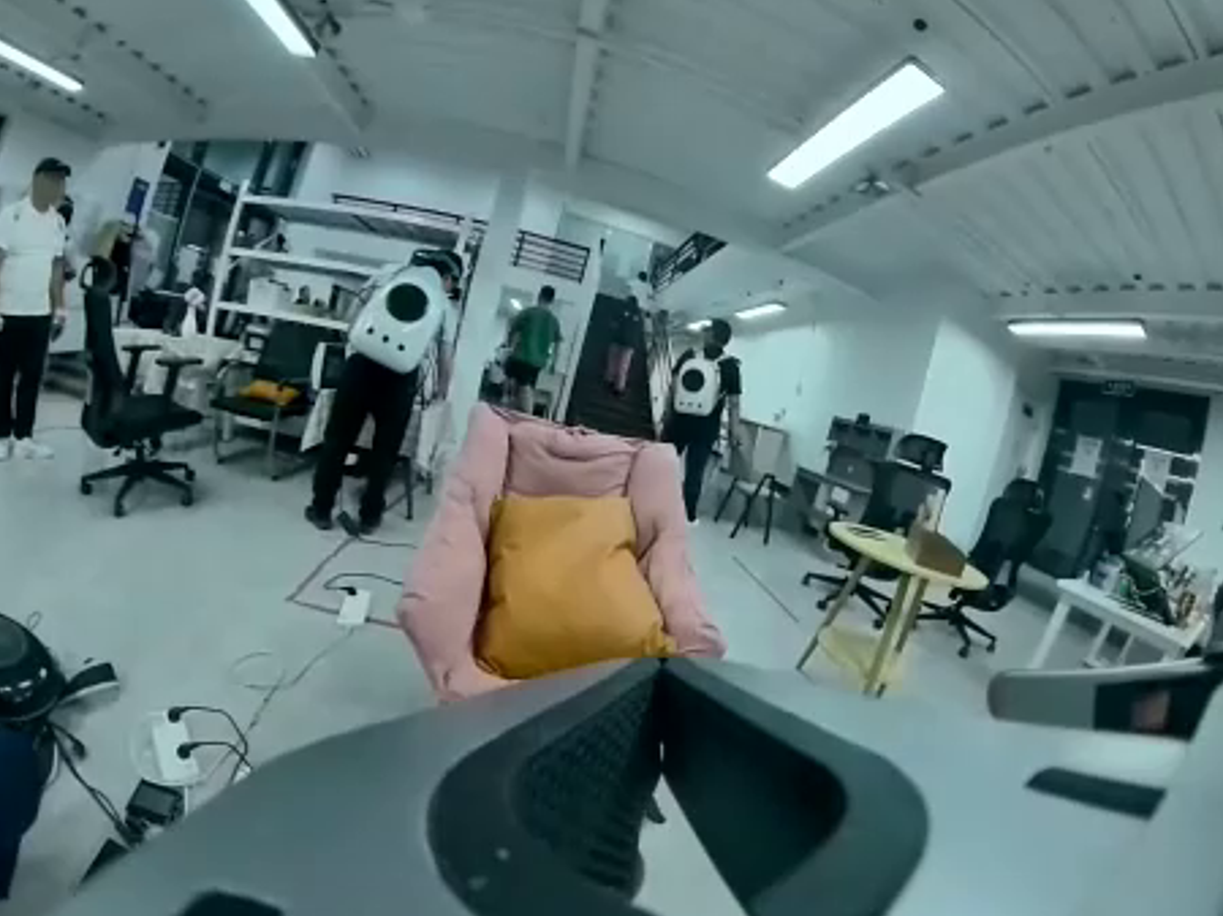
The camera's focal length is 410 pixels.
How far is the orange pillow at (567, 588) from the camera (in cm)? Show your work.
Actual size ≈ 34.0 cm
Endpoints: (487, 588), (648, 588)
Size in the image = 648 - 487 = 161 px
Distance = focal length · actual size / size in the image = 410 · 34.0 / 161 = 86.6 cm
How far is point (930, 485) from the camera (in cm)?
215.8
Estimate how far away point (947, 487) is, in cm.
216.1
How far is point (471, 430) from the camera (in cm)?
104.2
